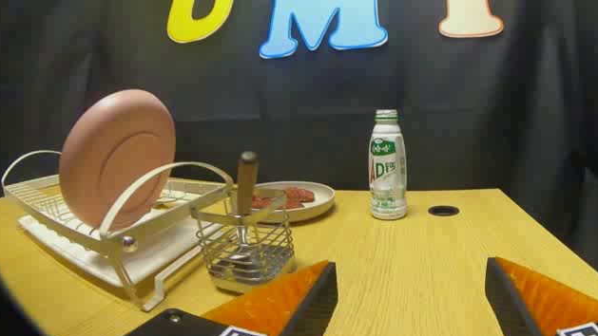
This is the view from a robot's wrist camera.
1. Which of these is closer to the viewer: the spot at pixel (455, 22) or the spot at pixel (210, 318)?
The spot at pixel (210, 318).
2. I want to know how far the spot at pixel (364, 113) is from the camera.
~69.5 cm.
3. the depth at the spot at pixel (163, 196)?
~63.8 cm.
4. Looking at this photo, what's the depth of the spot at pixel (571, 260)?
~22.5 cm.
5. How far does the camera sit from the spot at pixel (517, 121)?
~57.0 cm.
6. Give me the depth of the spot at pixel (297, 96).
~74.9 cm.
